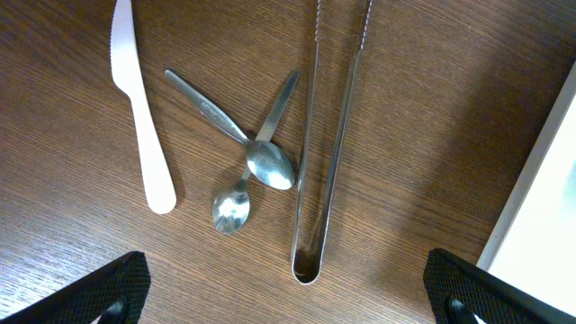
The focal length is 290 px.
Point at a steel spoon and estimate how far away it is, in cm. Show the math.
Position in the image: (268, 162)
Endpoints: (192, 87), (291, 185)
Size in pixels = sqrt((291 - 192)^2 + (185 - 87)^2) = 139 px
True size ≈ 11.0 cm
Distance from the camera = focal length * true size / size in pixels = 290 * 11.0 / 139 = 22.9 cm
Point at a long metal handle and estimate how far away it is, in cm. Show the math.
Position in the image: (217, 116)
Endpoints: (165, 70), (247, 143)
Size in pixels = sqrt((247 - 165)^2 + (143 - 70)^2) = 110 px
True size ≈ 8.6 cm
Distance from the camera = focal length * true size / size in pixels = 290 * 8.6 / 110 = 22.7 cm
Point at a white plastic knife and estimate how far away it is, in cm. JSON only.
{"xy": [127, 76], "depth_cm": 22.6}
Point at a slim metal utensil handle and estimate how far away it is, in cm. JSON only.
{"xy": [307, 277], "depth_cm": 23.0}
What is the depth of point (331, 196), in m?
0.231
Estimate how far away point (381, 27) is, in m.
0.237
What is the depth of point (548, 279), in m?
0.232
